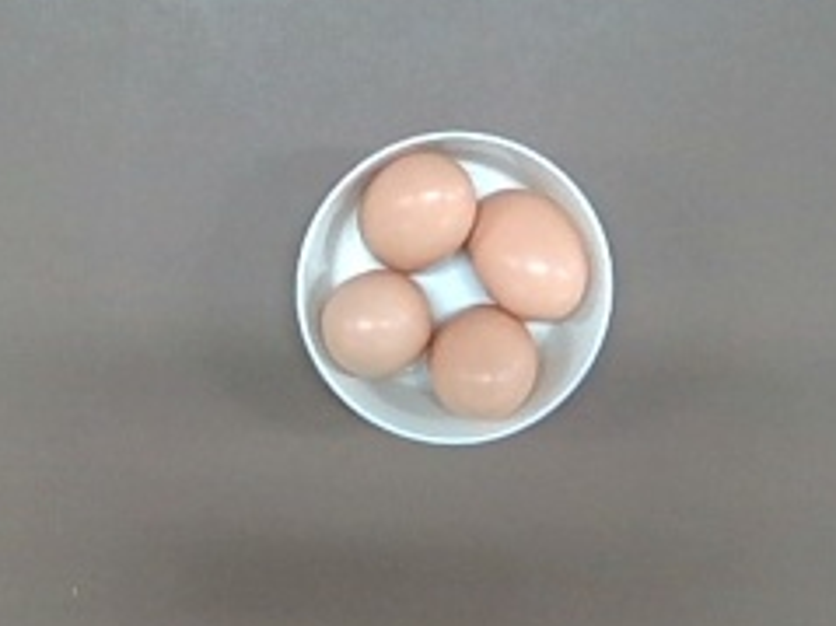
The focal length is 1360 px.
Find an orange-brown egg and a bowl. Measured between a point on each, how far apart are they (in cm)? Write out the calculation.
Orange-brown egg: pixel (480, 351), depth ~ 52.1 cm
Bowl: pixel (397, 403), depth ~ 53.9 cm
Gap across the image ~ 3.7 cm
Depth gap = 53.9 - 52.1 = 1.8 cm
Total distance = sqrt(gap across the image**2 + depth gap**2) = sqrt(3.7**2 + 1.8**2) = 4.1 cm
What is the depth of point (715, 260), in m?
0.560
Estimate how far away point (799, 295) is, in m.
0.563
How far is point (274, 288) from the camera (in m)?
0.568
